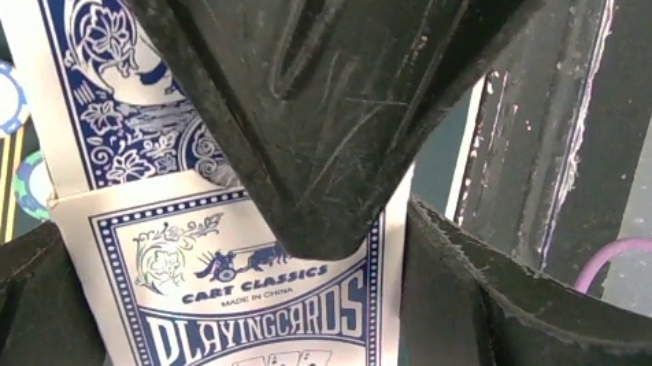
the playing card at (281,361) distance (gripper tips): 0.04 m.
